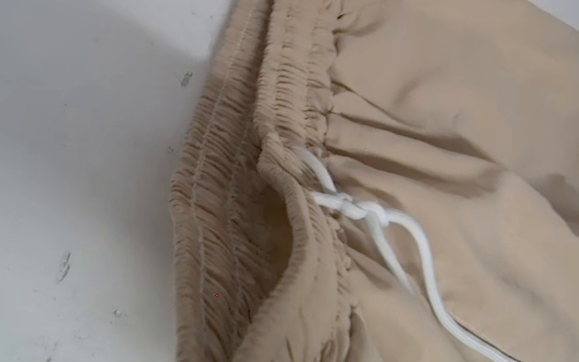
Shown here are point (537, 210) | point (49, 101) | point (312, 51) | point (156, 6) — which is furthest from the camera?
point (537, 210)

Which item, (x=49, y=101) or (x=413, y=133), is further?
(x=413, y=133)

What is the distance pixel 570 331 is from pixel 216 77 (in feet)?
0.781

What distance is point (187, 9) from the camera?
0.842 feet

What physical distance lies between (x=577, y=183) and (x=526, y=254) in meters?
0.081

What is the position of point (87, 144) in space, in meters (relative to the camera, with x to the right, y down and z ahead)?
(-0.097, -0.016, 0.216)

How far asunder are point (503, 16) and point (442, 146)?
0.346 ft

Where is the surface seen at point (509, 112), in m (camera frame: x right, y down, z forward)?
(0.136, -0.040, 0.327)

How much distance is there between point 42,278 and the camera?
195mm

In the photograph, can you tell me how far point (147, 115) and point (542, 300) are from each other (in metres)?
0.234

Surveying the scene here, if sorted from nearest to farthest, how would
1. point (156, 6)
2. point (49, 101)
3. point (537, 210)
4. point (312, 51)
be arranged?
point (49, 101)
point (156, 6)
point (312, 51)
point (537, 210)

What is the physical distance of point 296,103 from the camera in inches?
10.00

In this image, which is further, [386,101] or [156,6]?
[386,101]

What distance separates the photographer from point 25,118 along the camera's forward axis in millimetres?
206

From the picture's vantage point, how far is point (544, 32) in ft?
1.140

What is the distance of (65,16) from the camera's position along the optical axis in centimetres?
22.5

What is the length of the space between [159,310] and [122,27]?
13.4 cm

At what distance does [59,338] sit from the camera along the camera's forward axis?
0.634 feet

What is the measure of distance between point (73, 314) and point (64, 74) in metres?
0.106

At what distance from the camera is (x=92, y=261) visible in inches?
8.11

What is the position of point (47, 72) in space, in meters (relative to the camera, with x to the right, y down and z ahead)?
(-0.117, -0.049, 0.214)

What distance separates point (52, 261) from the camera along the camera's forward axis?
198mm
